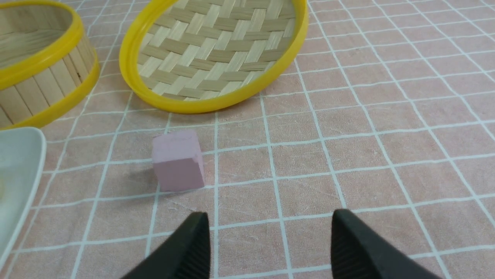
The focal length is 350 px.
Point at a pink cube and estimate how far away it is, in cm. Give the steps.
Pixel: (177, 161)
Edge pixels: (172, 132), (183, 191)
Span in the image = sqrt((183 - 172)^2 + (191 - 132)^2) = 60 px
Real span ≈ 4.9 cm
Depth = focal length * real span / span in the image = 350 * 4.9 / 60 = 28.6 cm
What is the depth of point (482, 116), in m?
0.329
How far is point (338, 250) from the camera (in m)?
0.108
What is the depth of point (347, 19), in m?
0.504
